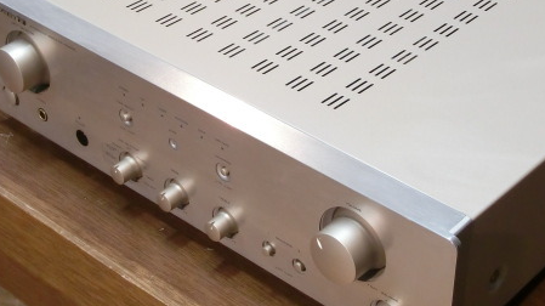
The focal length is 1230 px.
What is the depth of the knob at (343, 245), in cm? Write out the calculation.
Edges: (330, 219), (379, 269)
Actual size ≈ 4.3 cm
Size in the image = √((379 - 330)² + (269 - 219)²) = 70 px
Depth = focal length × actual size / size in the image = 1230 × 4.3 / 70 = 75.6 cm
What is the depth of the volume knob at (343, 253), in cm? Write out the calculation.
Edges: (331, 218), (378, 270)
Actual size ≈ 4.3 cm
Size in the image = √((378 - 331)² + (270 - 218)²) = 70 px
Depth = focal length × actual size / size in the image = 1230 × 4.3 / 70 = 75.6 cm
